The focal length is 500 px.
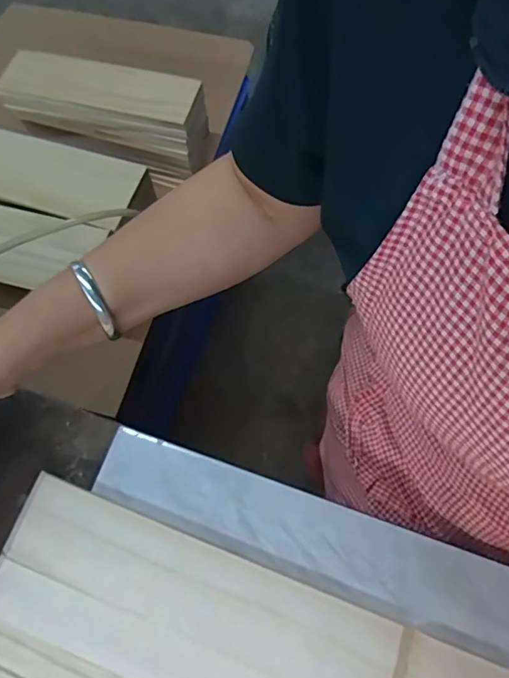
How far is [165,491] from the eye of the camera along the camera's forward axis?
378 millimetres

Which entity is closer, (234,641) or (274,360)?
(234,641)

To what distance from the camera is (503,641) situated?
1.137ft

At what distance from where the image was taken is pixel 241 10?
1.434m

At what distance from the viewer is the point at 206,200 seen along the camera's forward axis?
347mm

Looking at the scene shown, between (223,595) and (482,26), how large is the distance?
0.342 m

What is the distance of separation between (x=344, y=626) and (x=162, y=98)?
0.628 m

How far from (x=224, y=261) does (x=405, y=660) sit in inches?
11.21

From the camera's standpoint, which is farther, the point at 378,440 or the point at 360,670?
the point at 378,440

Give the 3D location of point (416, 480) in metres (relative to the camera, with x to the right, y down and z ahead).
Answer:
(0.127, 0.109, 0.407)

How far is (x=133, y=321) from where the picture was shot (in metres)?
0.354

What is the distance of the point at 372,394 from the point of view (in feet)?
1.466

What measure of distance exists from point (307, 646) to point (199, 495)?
116 millimetres

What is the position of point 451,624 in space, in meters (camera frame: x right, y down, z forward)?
(0.129, 0.186, 0.348)

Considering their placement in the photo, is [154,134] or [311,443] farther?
[311,443]

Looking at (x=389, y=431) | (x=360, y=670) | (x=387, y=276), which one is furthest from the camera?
(x=389, y=431)

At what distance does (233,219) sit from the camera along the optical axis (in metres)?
0.347

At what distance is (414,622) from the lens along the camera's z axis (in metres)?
0.347

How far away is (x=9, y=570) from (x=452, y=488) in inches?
12.42

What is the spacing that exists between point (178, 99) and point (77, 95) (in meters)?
0.138

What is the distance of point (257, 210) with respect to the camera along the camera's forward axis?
13.62 inches

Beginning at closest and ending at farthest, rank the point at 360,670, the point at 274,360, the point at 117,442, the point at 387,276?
1. the point at 387,276
2. the point at 360,670
3. the point at 117,442
4. the point at 274,360

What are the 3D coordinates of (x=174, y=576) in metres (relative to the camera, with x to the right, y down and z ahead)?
(-0.053, 0.157, 0.349)
